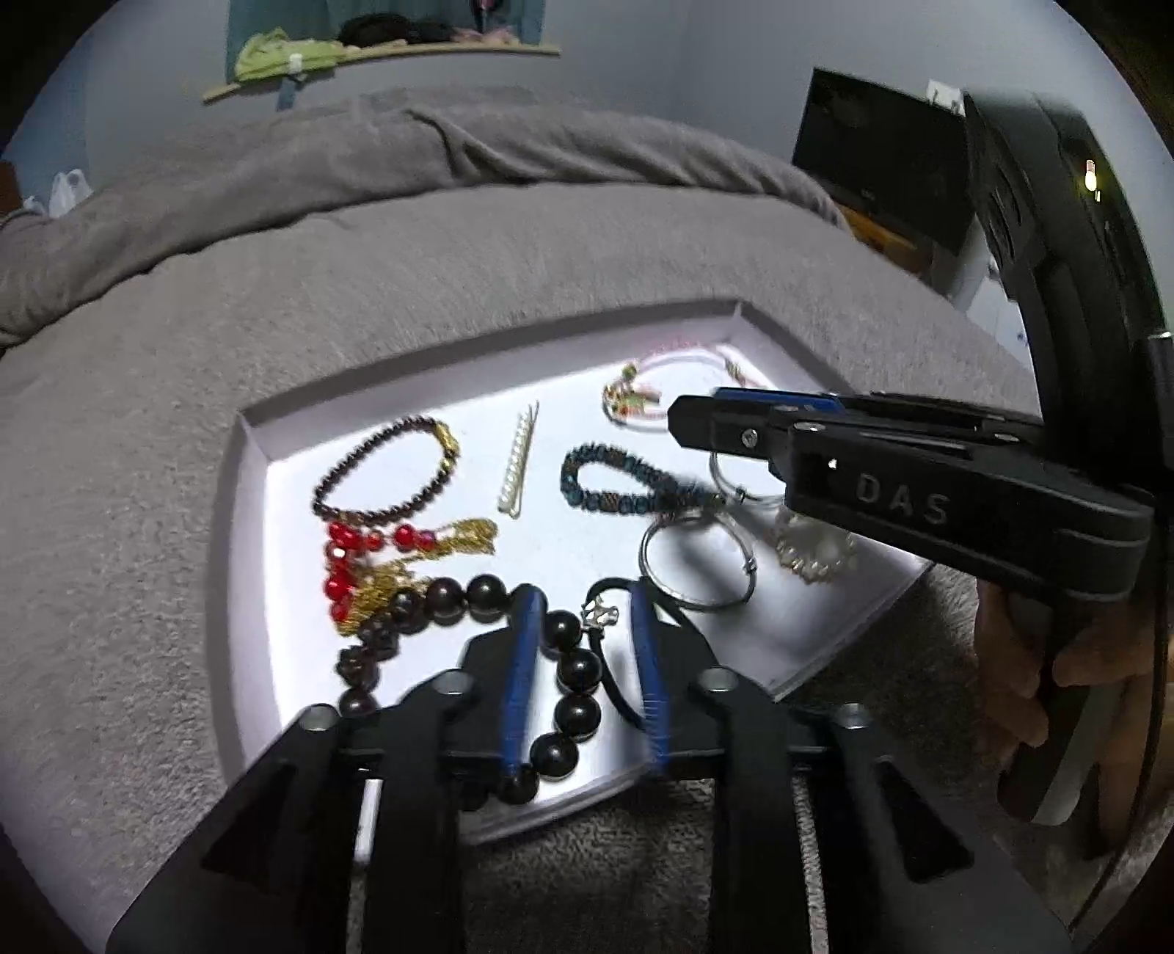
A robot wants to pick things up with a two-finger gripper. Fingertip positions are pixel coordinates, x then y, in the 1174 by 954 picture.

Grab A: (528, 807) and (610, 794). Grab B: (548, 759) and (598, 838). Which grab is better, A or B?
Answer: B

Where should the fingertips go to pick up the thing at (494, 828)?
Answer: [[533, 769], [573, 845]]

